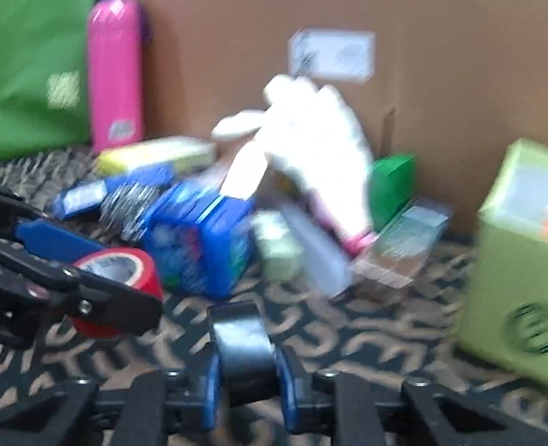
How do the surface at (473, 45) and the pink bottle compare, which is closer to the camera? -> The nearer one is the surface at (473, 45).
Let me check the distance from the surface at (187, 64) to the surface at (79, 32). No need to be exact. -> It's about 6 inches.
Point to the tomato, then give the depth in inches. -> I don't see a tomato.
